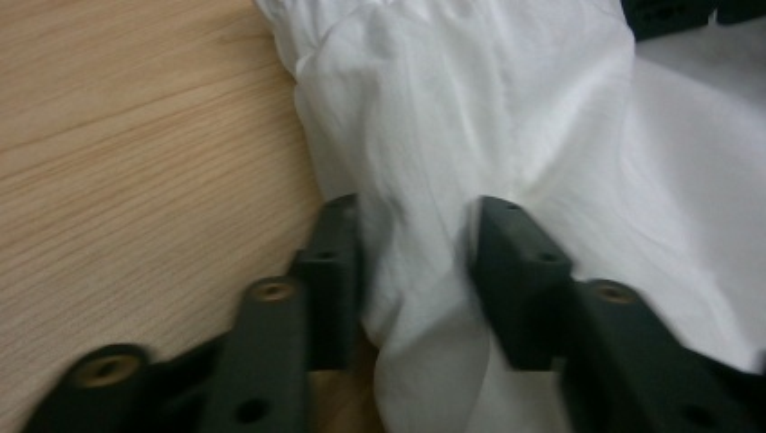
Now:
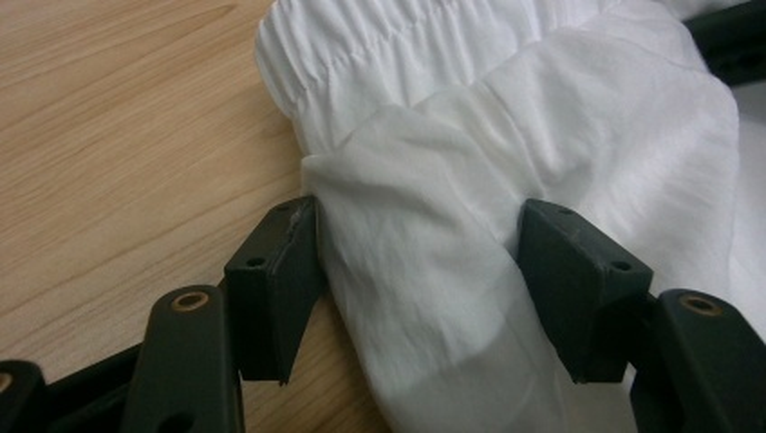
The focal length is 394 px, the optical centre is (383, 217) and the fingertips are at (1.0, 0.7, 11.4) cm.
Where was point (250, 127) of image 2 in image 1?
[208, 32]
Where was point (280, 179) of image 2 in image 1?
[236, 76]
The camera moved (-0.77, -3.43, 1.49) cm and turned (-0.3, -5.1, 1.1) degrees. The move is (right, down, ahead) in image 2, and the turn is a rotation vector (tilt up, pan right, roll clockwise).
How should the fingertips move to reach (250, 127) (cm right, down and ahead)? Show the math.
Match in image 1: (208, 32)
Lens distortion: small
With the camera's turn undone = (208, 32) rotated by (0.3, 5.1, -1.1) degrees = (245, 39)
Shift in y = 39 - 127 = -88 px
Pixels from centre = 39 - 217 = -178 px
Depth = (focal length · move down - pixels from centre · move ahead) / shift = (394 · (-3.43) - (-178) · 1.49) / (-88) = (-1351.42 - (-265.22)) / (-88) = -1086.2 / (-88) = 12.3 cm
Right of the camera = (x - centre x) · depth / focal length = (250 - 383) · 12.3 / 394 = -4.2 cm
Down from the camera = (y - centre y) · depth / focal length = (127 - 217) · 12.3 / 394 = -2.8 cm
From the fingertips = (right, down, depth) - fingertips = (-4.2, -2.8, 12.3) - (1.0, 0.7, 11.4) = (-5.2, -3.5, 0.9) cm
Between the fingers? no
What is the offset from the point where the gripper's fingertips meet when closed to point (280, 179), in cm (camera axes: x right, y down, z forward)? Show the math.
Match in image 1: (236, 76)
Lens distortion: small
With the camera's turn undone = (236, 76) rotated by (0.3, 5.1, -1.1) degrees = (272, 80)
Shift in y = 80 - 179 = -99 px
Pixels from centre = 80 - 217 = -137 px
Depth = (focal length · move down - pixels from centre · move ahead) / shift = (394 · (-3.43) - (-137) · 1.49) / (-99) = (-1351.42 - (-204.13)) / (-99) = -1147.29 / (-99) = 11.6 cm
Right of the camera = (x - centre x) · depth / focal length = (280 - 383) · 11.6 / 394 = -3.0 cm
Down from the camera = (y - centre y) · depth / focal length = (179 - 217) · 11.6 / 394 = -1.1 cm
From the fingertips = (right, down, depth) - fingertips = (-3.0, -1.1, 11.6) - (1.0, 0.7, 11.4) = (-4.0, -1.8, 0.2) cm
Between the fingers? maybe
